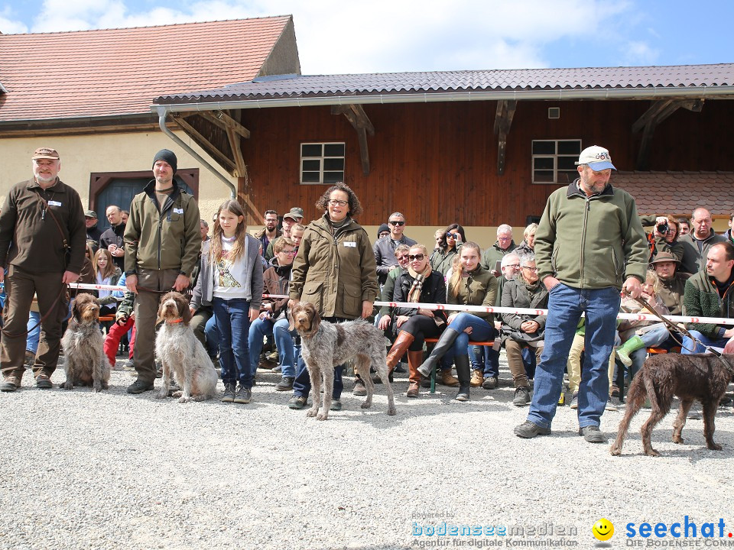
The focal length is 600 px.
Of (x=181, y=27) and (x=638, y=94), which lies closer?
(x=638, y=94)

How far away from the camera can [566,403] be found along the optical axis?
6.47 m

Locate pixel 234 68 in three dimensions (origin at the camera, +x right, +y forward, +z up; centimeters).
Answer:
(-372, 1663, 579)

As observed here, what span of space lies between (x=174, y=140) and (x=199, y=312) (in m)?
6.08

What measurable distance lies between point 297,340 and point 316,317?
1.53m

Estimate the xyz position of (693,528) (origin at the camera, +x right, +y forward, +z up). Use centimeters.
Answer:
(167, 308, -130)

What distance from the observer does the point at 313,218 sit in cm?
1362

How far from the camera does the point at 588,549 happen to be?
2.83 metres

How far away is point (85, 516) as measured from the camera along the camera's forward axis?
3029 millimetres

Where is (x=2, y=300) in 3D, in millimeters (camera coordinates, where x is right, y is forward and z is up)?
(-5595, 9056, -394)

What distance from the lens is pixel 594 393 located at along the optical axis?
15.8 feet

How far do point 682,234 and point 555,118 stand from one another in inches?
188

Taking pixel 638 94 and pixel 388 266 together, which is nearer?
pixel 388 266

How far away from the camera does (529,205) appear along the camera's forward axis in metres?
12.8

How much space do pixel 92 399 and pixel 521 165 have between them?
9975mm

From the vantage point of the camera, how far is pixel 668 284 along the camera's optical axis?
285 inches

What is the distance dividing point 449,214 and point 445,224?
0.77 ft

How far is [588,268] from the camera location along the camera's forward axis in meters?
4.65

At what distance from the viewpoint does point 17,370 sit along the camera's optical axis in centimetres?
613

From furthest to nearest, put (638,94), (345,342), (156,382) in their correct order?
(638,94)
(156,382)
(345,342)

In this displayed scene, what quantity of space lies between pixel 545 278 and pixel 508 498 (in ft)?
6.72

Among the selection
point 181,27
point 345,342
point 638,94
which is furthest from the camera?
point 181,27

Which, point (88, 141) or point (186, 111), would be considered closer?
point (186, 111)
